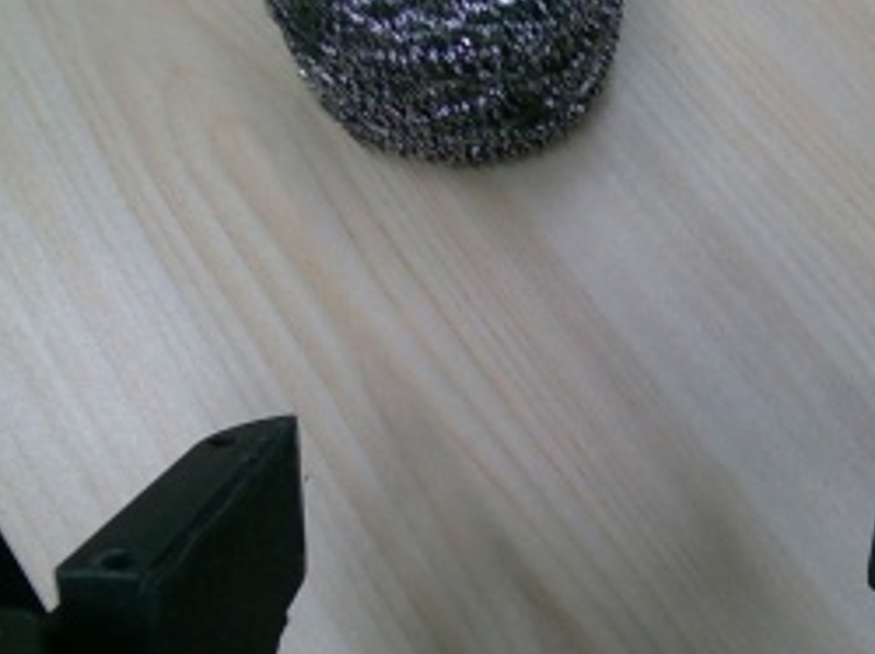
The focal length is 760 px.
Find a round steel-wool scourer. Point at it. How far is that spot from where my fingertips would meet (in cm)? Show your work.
Where the fingertips would meet: at (573, 446), depth: about 11.2 cm
Round steel-wool scourer: at (456, 68), depth: about 11.2 cm
Forward = object depth - fingertip depth = 11.2 - 11.2 = 0.0 cm
Right of the fingertips: about -1.7 cm
Down from the fingertips: about -5.6 cm
Straight-line distance = sqrt(forward^2 + right^2 + down^2) = sqrt(0.0^2 + (-1.7)^2 + (-5.6)^2) = 5.9 cm
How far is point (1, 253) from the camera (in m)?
0.140
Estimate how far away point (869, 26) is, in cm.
14.6
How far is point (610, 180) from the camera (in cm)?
14.2
